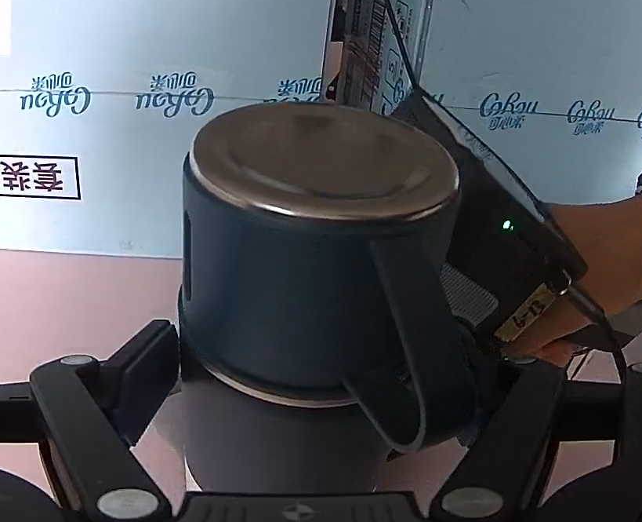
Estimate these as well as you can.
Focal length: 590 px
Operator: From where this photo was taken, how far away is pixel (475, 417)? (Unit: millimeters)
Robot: 107 millimeters.
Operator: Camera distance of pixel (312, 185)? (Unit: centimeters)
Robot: 11.0 centimeters.
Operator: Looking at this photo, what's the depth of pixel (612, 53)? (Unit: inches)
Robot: 16.6 inches.
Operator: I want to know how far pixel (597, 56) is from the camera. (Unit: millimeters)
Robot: 421 millimeters.
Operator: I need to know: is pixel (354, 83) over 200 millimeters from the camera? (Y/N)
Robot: Y.
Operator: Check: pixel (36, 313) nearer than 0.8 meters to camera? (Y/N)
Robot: Y.
